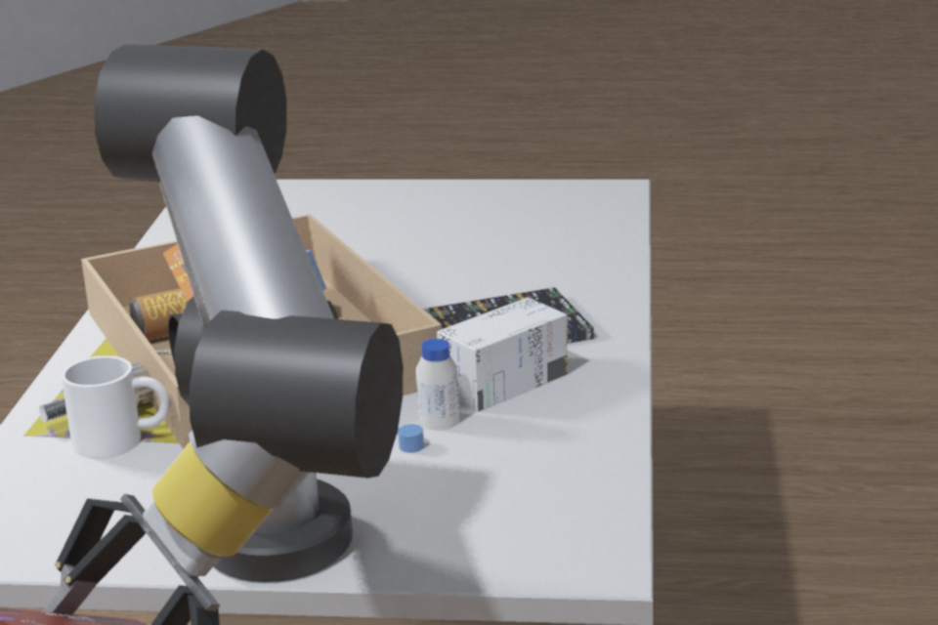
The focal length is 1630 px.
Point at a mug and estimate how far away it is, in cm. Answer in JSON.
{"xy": [106, 405], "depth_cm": 166.9}
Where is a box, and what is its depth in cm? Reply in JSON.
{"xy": [507, 352], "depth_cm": 175.5}
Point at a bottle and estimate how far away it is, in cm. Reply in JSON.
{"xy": [437, 386], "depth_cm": 169.8}
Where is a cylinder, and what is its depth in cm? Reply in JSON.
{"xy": [410, 438], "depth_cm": 167.0}
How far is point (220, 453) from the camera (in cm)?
108.6
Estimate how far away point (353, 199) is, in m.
2.374
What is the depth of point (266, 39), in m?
5.779
